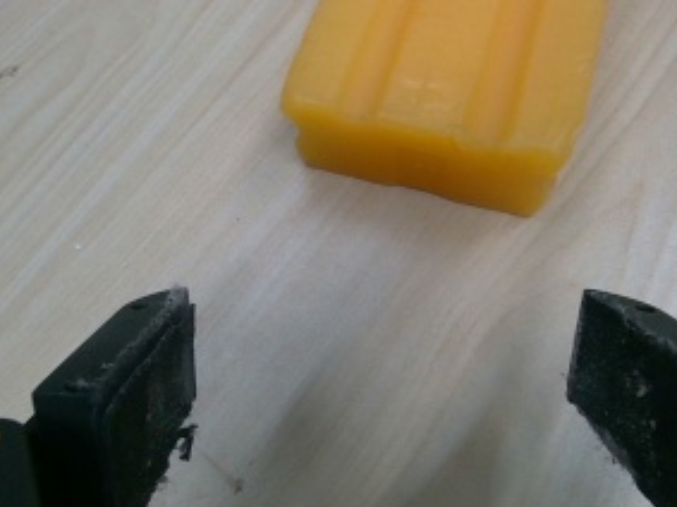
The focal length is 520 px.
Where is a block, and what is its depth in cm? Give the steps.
Position in the image: (453, 89)
Edge pixels: (299, 50), (583, 113)
Span in the image = √((583 − 299)² + (113 − 50)²) = 291 px
True span ≈ 6.9 cm
Depth = focal length × true span / span in the image = 520 × 6.9 / 291 = 12.3 cm
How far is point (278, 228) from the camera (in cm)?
14.9
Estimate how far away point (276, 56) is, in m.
0.170
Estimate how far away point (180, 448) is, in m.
0.131
